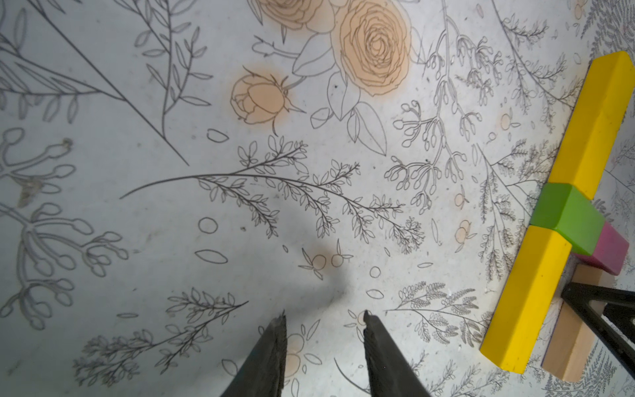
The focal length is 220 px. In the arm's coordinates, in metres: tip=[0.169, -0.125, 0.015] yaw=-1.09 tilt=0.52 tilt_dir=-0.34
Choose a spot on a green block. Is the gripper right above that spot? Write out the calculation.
Green block: at (565, 212)
Going straight down, the gripper lands at: (313, 314)
Offset right in the picture ≈ 0.169 m
Offset up in the picture ≈ 0.035 m
Picture right, in the arm's axes = (cos(yaw), sin(yaw)) = (cos(-1.09), sin(-1.09)) = (0.462, -0.887)
Picture up, in the arm's axes = (-sin(yaw), cos(yaw)) = (0.887, 0.462)
Move = offset right * picture right + offset up * picture up = 0.169 * (0.462, -0.887) + 0.035 * (0.887, 0.462) = (0.109, -0.134) m
Goal = tip + move = (0.169, -0.125) + (0.109, -0.134) = (0.278, -0.259) m
Distance to move = sqrt(0.109^2 + (-0.134)^2) = 0.173 m
Lined up (within 0.02 m)? 0.173 >= 0.02, so no
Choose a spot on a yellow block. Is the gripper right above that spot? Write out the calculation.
Yellow block: at (543, 254)
Going straight down, the gripper lands at: (313, 314)
Offset right in the picture ≈ 0.153 m
Offset up in the picture ≈ 0.010 m
Picture right, in the arm's axes = (cos(yaw), sin(yaw)) = (cos(-1.09), sin(-1.09)) = (0.462, -0.887)
Picture up, in the arm's axes = (-sin(yaw), cos(yaw)) = (0.887, 0.462)
Move = offset right * picture right + offset up * picture up = 0.153 * (0.462, -0.887) + 0.010 * (0.887, 0.462) = (0.080, -0.131) m
Goal = tip + move = (0.169, -0.125) + (0.080, -0.131) = (0.249, -0.256) m
Distance to move = sqrt(0.080^2 + (-0.131)^2) = 0.153 m
Lined up (within 0.02 m)? 0.153 >= 0.02, so no
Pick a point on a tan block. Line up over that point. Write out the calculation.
Tan block: at (572, 342)
Going straight down, the gripper lands at: (313, 314)
Offset right in the picture ≈ 0.218 m
Offset up in the picture ≈ -0.069 m
Picture right, in the arm's axes = (cos(yaw), sin(yaw)) = (cos(-1.09), sin(-1.09)) = (0.462, -0.887)
Picture up, in the arm's axes = (-sin(yaw), cos(yaw)) = (0.887, 0.462)
Move = offset right * picture right + offset up * picture up = 0.218 * (0.462, -0.887) + (-0.069) * (0.887, 0.462) = (0.040, -0.225) m
Goal = tip + move = (0.169, -0.125) + (0.040, -0.225) = (0.209, -0.350) m
Distance to move = sqrt(0.040^2 + (-0.225)^2) = 0.229 m
Already lined up (within 0.02 m)? 0.229 >= 0.02, so no
